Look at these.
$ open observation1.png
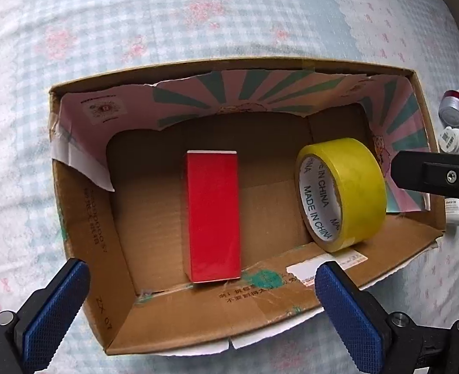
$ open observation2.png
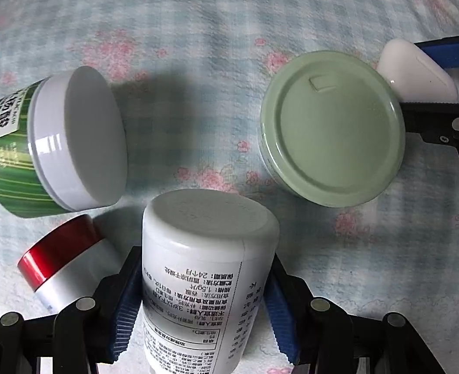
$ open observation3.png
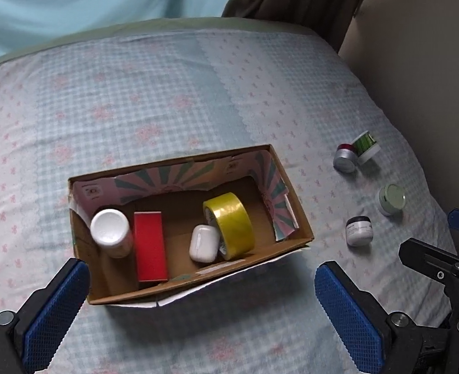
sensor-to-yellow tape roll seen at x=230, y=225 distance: 36 centimetres.
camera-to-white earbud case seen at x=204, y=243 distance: 41 centimetres.
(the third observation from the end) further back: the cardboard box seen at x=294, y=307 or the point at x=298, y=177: The point at x=298, y=177.
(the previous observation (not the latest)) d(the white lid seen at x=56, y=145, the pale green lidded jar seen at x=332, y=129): 11 centimetres.
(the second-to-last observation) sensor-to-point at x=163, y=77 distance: 14 centimetres.
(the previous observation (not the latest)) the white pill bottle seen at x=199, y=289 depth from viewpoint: 8 centimetres.
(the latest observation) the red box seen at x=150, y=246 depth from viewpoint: 36 centimetres.
